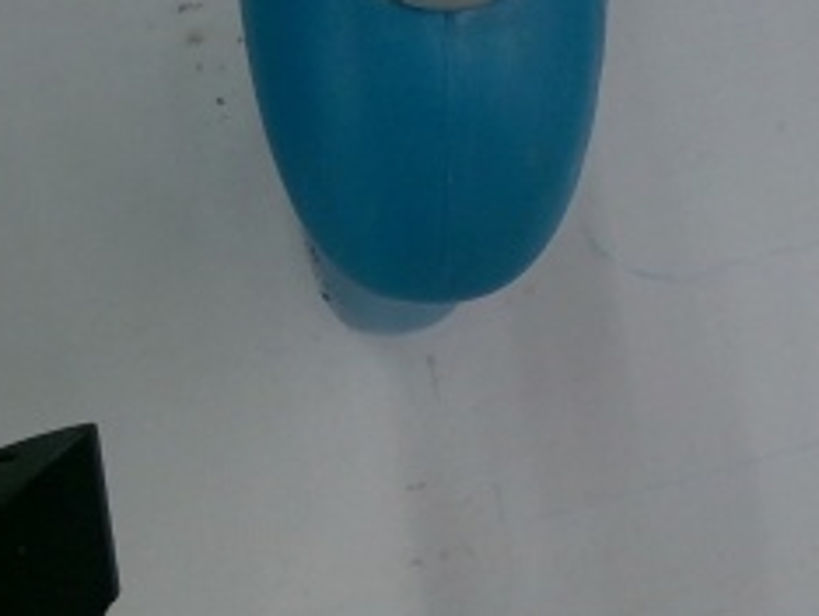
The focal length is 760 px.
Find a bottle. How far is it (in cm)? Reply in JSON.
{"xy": [425, 145], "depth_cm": 10.5}
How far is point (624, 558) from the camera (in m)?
0.28
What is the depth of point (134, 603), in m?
0.26
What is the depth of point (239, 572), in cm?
26.4
